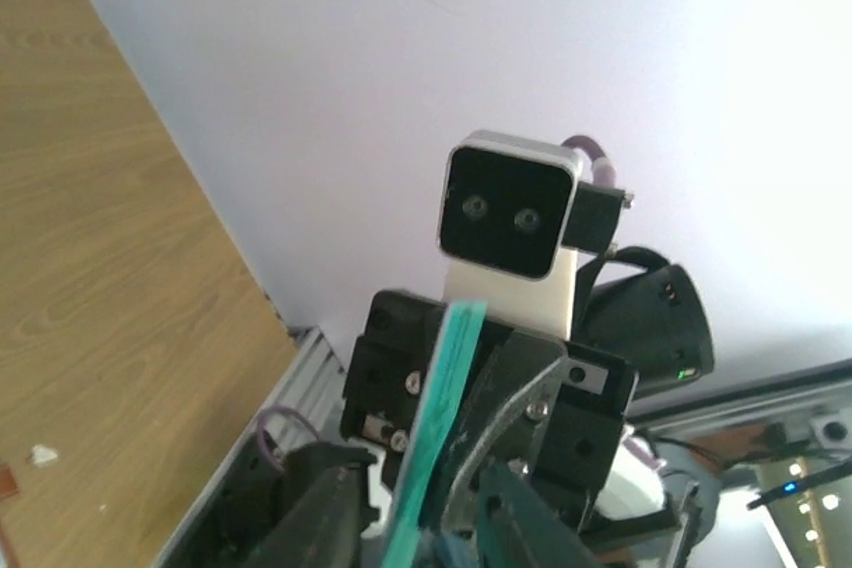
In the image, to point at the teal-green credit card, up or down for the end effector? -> up
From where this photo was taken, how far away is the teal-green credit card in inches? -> 5 inches
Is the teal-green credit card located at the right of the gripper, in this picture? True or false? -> true
